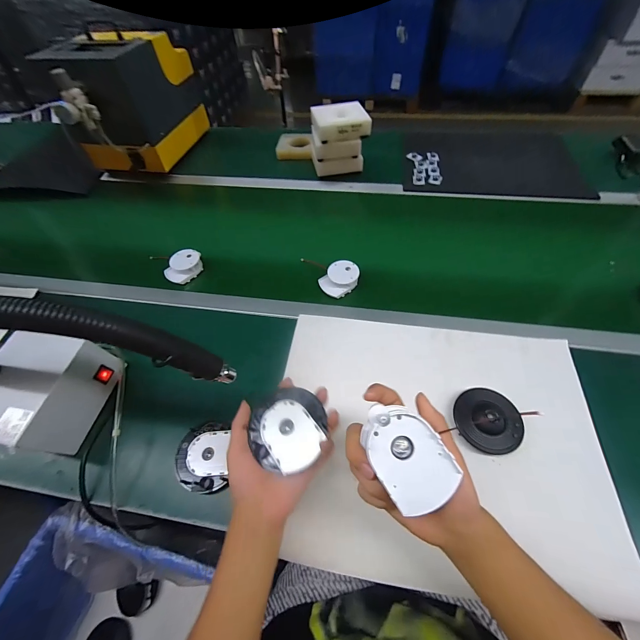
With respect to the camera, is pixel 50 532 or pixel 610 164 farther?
pixel 610 164

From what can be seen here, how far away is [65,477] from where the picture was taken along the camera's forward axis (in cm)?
44.6

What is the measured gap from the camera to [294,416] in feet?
1.154

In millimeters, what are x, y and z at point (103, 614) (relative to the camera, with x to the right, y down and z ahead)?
(-497, 676, 671)

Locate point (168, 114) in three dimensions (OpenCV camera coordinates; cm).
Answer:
(-44.5, -60.4, 86.0)

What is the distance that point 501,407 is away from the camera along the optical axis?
0.437m

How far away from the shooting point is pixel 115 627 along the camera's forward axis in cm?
61.8

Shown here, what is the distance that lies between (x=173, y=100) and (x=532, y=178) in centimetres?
110.6

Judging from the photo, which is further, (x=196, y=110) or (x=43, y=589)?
(x=196, y=110)

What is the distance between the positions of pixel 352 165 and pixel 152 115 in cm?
56.7

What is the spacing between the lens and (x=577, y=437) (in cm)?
43.6

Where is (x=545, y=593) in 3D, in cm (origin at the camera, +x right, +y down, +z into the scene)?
(19.9, 24.2, 25.8)

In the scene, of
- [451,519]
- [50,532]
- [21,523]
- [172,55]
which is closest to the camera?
[451,519]

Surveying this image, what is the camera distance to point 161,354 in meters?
0.295

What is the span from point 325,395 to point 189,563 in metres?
0.428

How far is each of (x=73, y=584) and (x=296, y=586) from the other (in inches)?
19.04

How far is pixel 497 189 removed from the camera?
0.917 meters

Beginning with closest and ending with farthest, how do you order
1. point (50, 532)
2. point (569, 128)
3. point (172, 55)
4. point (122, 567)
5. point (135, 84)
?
1. point (50, 532)
2. point (122, 567)
3. point (135, 84)
4. point (172, 55)
5. point (569, 128)

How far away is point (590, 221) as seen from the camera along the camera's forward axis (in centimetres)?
77.9

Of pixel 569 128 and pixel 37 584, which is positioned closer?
pixel 37 584

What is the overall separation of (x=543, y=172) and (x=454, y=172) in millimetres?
252

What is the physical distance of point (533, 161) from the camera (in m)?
0.927

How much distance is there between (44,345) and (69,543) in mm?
373
